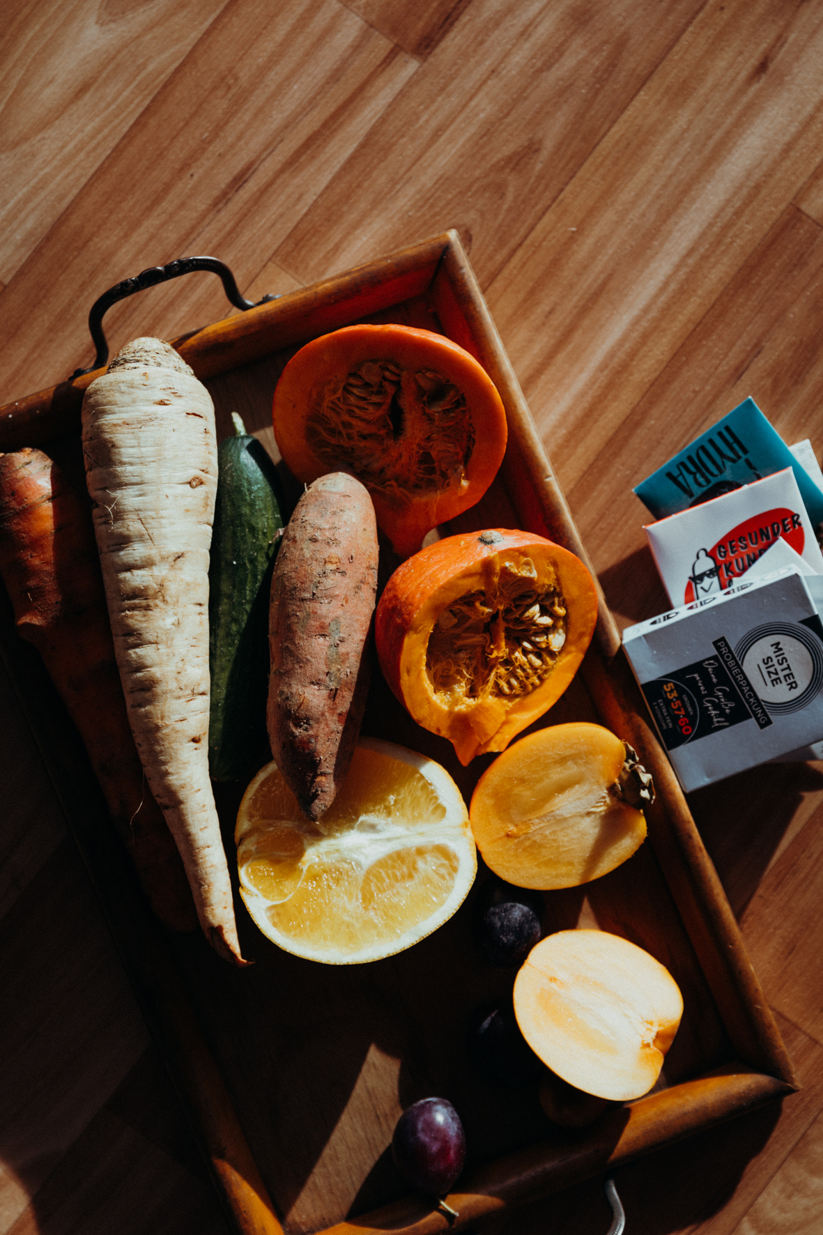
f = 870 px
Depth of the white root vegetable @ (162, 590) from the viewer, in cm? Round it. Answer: 37 cm
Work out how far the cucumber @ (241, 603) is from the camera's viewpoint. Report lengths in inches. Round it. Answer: 15 in
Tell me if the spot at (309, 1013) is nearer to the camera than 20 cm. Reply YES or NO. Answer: NO
